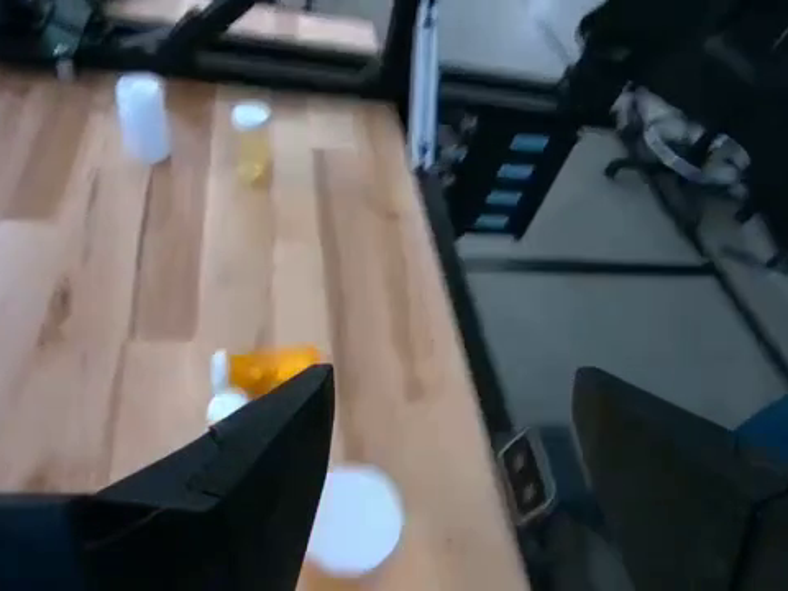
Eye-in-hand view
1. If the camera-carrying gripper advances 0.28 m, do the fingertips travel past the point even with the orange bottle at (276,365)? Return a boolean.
true
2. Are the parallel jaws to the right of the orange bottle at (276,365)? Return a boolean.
true
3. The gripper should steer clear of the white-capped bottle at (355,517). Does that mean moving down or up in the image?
up
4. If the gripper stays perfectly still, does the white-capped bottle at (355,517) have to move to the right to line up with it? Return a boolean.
true
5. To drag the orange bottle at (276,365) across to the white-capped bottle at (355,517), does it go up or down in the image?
down
